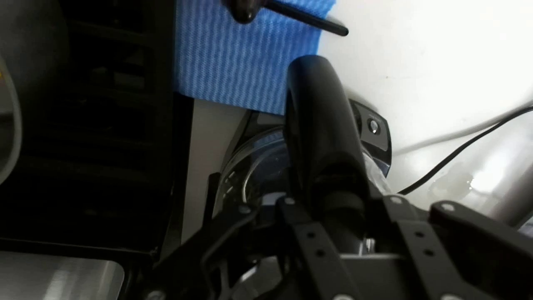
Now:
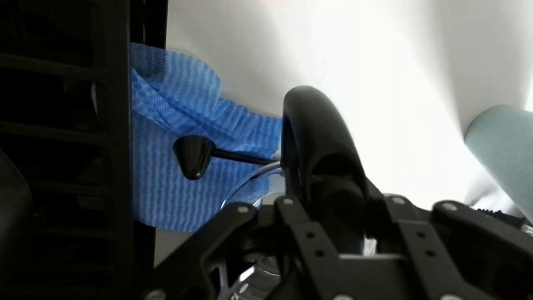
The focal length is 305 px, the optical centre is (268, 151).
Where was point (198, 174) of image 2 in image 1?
[249, 15]
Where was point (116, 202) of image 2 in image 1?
[157, 56]
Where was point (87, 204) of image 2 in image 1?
[125, 66]
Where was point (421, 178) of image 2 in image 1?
[487, 60]
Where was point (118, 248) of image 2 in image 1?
[157, 118]
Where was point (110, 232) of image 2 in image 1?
[149, 97]
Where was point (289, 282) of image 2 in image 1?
on the gripper
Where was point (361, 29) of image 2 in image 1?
out of view
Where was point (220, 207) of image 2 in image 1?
[265, 78]
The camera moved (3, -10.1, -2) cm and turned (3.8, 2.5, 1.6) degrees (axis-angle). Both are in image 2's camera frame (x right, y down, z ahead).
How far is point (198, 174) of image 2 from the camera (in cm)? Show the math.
Match in image 1: (249, 15)
Lens distortion: small
Corrected for the turn = (249, 15) rotated by (-3.8, -2.5, -1.6) degrees = (233, 39)
Shift in y = 39 - 174 = -135 px
Pixels from centre = 39 - 151 = -112 px
Depth = (focal length * move down - pixels from centre * move ahead) / shift = (305 * (-10.1) - (-112) * (-2)) / (-135) = (-3080.5 - 224) / (-135) = -3304.5 / (-135) = 24.5 cm
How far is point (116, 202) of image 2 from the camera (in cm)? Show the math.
Match in image 1: (157, 56)
Lens distortion: small
Corrected for the turn = (157, 56) rotated by (-3.8, -2.5, -1.6) degrees = (141, 80)
Shift in y = 80 - 202 = -122 px
Pixels from centre = 80 - 151 = -71 px
Depth = (focal length * move down - pixels from centre * move ahead) / shift = (305 * (-10.1) - (-71) * (-2)) / (-122) = (-3080.5 - 142) / (-122) = -3222.5 / (-122) = 26.4 cm
